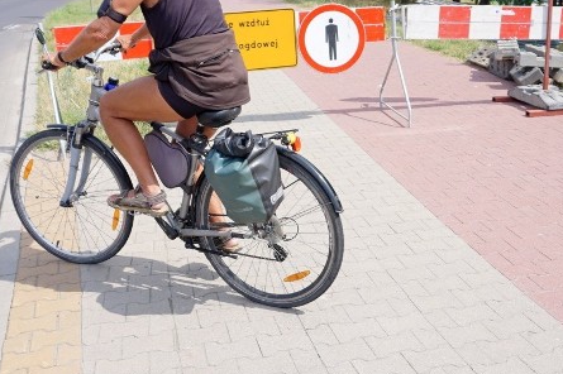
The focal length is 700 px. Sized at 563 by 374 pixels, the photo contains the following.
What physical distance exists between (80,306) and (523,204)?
10.6 ft

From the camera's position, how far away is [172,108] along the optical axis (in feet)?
11.7

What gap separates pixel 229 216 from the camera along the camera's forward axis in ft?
11.9

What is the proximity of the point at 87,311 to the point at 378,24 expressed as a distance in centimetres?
529

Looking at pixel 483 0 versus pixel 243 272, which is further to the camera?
pixel 483 0

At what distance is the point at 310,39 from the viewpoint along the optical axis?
24.9 ft

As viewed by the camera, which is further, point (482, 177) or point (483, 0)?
point (483, 0)

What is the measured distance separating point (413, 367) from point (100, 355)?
1.47 metres

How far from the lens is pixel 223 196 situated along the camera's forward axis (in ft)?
11.5

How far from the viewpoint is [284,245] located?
3.89 m

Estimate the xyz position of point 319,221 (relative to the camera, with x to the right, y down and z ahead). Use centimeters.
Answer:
(19, 17, 357)

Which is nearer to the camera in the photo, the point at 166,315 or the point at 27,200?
the point at 166,315

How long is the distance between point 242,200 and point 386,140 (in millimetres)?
3917

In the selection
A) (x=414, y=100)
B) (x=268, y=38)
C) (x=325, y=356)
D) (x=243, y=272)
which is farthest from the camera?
(x=414, y=100)

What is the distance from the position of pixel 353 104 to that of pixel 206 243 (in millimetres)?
5349

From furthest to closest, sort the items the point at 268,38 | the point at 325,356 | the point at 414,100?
the point at 414,100, the point at 268,38, the point at 325,356

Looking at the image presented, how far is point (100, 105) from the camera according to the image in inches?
148

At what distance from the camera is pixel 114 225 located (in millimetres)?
4301

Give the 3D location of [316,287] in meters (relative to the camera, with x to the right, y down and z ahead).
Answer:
(0.19, 0.53, 3.72)

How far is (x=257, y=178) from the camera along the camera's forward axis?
134 inches

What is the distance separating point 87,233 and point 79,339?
115cm

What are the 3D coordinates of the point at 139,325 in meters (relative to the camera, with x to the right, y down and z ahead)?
(-0.73, 0.71, 3.68)

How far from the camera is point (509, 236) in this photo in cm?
466
